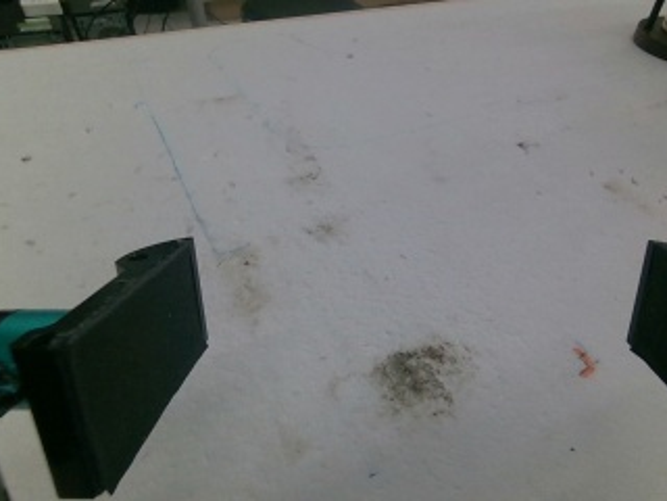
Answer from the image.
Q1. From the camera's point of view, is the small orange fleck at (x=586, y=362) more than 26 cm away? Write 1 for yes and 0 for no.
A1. 0

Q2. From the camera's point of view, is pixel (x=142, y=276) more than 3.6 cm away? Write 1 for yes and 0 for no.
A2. 1

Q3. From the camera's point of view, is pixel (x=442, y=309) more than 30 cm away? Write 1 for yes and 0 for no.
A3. 0

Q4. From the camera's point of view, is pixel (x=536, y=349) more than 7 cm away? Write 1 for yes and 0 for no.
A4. 1

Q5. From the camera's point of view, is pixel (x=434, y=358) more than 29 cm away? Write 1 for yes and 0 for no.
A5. 0

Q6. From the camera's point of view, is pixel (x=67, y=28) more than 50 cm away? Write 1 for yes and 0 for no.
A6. 1

